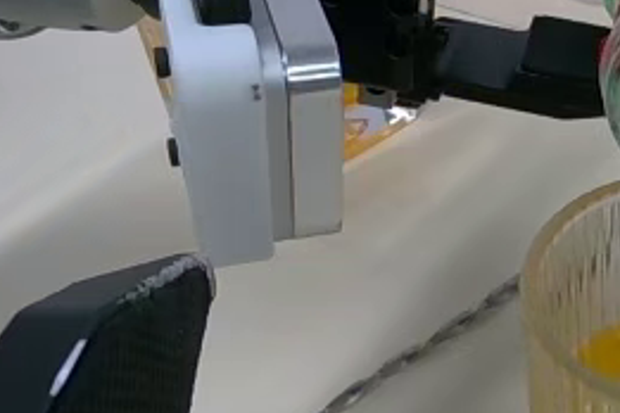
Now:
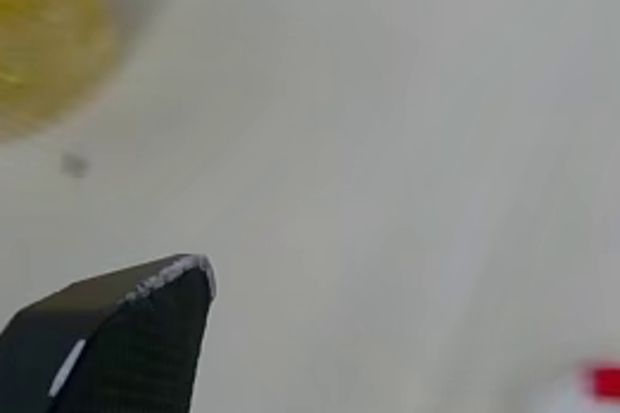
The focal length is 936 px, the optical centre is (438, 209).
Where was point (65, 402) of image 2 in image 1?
on the gripper
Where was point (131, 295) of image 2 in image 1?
on the gripper
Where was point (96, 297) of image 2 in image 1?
on the gripper
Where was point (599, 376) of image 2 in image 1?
out of view
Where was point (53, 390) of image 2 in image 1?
on the gripper
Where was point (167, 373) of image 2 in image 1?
on the gripper
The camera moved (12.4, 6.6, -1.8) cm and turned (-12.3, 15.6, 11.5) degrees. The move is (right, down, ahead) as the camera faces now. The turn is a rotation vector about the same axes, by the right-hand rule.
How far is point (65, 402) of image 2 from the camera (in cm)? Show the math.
Match in image 1: it moves with the camera, so can't triangulate
Depth ≈ 6.6 cm
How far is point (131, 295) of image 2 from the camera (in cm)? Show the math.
Match in image 1: it moves with the camera, so can't triangulate
Depth ≈ 7.9 cm
